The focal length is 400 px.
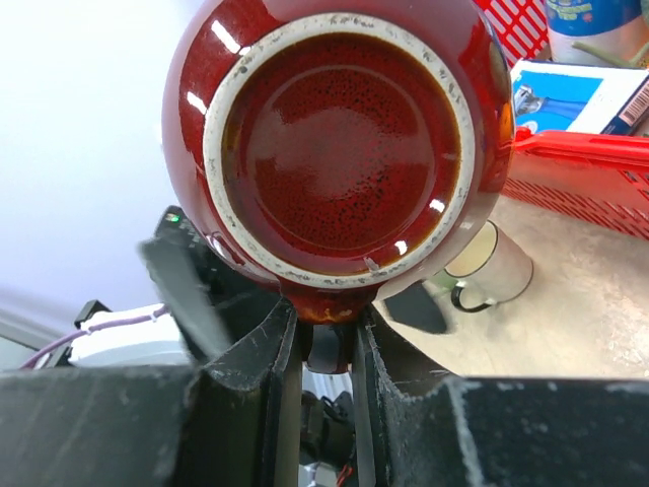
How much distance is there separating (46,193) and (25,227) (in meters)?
0.076

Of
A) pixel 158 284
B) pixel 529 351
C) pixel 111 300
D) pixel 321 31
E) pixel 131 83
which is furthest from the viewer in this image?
pixel 111 300

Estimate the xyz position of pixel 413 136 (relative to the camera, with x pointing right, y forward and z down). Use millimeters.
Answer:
(17, 84, -24)

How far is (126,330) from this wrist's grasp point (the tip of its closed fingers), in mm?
351

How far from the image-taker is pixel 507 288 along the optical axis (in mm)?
524

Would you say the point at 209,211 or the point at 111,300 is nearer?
the point at 209,211

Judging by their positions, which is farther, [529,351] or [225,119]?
[529,351]

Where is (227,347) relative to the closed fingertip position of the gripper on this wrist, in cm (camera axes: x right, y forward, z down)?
(-4.7, 3.4, 2.7)

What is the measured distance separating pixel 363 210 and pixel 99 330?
448 mm

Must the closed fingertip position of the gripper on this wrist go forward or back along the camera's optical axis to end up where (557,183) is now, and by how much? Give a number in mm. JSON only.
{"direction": "forward", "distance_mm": 254}

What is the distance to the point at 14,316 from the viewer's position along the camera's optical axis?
739 millimetres

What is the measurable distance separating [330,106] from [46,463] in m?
0.072

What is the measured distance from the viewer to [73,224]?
0.693 m

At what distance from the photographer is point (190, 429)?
0.032m

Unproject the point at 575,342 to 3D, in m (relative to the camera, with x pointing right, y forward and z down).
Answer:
(0.272, 0.442, 0.104)

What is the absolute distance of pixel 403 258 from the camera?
0.087 m

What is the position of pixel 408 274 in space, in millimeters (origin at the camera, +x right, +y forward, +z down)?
(18, 94, 6)

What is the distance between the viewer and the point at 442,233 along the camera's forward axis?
0.087 meters

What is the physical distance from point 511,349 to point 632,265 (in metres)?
0.165

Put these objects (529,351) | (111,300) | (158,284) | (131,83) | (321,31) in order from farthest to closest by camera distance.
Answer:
(111,300)
(131,83)
(529,351)
(158,284)
(321,31)

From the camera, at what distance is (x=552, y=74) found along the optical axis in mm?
461

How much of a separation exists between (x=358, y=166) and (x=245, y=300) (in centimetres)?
16.6

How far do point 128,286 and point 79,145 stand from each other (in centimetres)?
26.5

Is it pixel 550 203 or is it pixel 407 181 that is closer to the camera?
pixel 407 181

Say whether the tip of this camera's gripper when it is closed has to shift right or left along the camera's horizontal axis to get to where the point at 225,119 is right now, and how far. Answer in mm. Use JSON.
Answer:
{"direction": "left", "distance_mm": 19}

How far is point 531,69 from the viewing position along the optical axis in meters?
0.493

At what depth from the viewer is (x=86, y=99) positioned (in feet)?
2.035
